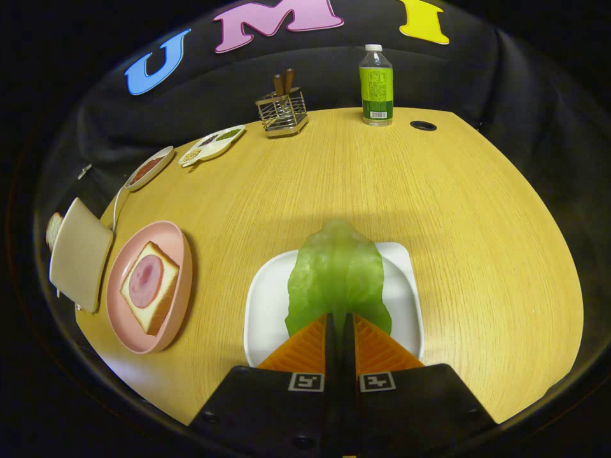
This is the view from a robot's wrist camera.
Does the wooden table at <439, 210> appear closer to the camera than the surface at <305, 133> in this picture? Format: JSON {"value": true}
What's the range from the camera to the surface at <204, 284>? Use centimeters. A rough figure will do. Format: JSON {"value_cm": 20}
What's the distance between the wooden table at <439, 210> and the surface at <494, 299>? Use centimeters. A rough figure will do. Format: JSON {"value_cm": 12}
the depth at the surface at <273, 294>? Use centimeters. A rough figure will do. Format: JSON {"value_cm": 17}
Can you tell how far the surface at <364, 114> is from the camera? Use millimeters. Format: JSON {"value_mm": 348}
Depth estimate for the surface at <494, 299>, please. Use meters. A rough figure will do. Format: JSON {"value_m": 0.11}
